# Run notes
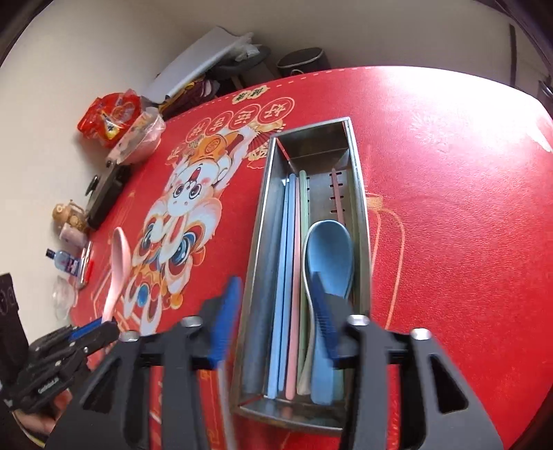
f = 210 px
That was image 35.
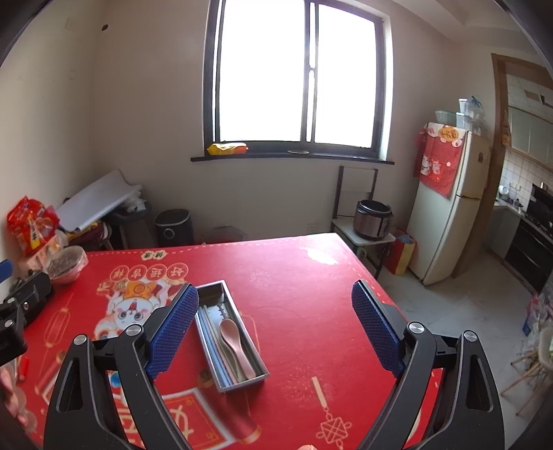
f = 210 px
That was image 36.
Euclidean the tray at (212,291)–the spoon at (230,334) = 14.8 cm
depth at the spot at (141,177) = 119.5 cm
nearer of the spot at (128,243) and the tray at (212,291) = the tray at (212,291)
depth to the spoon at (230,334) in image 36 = 40.2 cm
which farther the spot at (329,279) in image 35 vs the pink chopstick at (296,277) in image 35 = the pink chopstick at (296,277) in image 35
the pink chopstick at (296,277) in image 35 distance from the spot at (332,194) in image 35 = 9.2 cm
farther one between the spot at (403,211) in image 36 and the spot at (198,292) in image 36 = the spot at (403,211) in image 36
